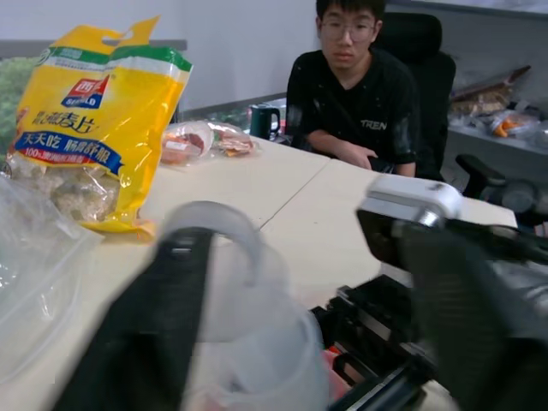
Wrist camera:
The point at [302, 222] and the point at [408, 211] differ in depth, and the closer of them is the point at [408, 211].
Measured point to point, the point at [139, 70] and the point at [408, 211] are 42 cm apart.
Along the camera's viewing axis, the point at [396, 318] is 16 cm out.
